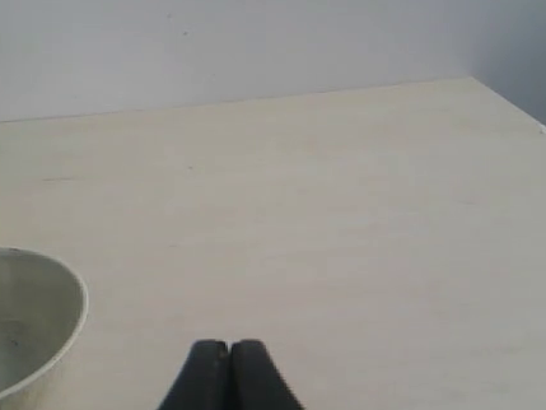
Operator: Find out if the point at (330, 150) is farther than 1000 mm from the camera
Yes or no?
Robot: No
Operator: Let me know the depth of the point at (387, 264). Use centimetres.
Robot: 45.1 cm
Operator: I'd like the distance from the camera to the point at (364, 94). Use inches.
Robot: 28.2 in
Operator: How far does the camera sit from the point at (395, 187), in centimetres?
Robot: 54.1 cm
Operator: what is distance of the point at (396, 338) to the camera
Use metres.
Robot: 0.389 m
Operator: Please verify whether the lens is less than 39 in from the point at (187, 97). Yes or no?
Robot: Yes
